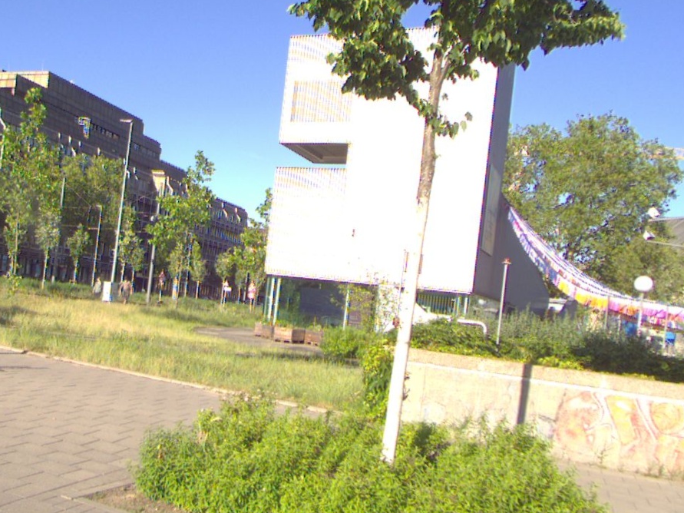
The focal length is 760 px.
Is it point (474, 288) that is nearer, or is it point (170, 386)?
point (170, 386)

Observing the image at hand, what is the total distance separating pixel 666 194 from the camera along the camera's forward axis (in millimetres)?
78904

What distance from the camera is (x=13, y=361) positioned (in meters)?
10.0

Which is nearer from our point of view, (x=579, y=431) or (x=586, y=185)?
(x=579, y=431)

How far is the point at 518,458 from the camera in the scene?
5.26 meters

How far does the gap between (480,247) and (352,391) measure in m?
23.2

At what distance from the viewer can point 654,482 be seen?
26.5 ft

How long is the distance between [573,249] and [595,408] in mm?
68827

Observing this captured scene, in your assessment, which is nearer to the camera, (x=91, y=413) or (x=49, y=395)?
(x=91, y=413)

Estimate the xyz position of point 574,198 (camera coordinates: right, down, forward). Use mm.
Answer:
(20209, -4838, 73777)

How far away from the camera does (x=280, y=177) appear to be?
36252 mm

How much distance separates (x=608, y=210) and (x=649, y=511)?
223ft

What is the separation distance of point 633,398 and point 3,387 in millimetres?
6727

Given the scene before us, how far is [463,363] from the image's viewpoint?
9.04 metres

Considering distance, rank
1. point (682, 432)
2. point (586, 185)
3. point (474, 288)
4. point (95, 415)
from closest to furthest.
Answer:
1. point (95, 415)
2. point (682, 432)
3. point (474, 288)
4. point (586, 185)

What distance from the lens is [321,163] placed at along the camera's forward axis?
132 feet

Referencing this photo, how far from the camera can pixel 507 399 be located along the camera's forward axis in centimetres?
885

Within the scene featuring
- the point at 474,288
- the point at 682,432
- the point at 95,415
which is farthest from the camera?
the point at 474,288

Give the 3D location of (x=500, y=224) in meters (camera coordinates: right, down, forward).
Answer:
(7.20, -1.37, 38.03)

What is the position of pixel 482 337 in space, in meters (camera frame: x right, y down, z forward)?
(2.24, 1.30, 13.14)

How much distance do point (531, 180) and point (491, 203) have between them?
51670 mm

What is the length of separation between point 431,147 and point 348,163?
29.8m

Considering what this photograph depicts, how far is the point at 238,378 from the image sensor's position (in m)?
10.7
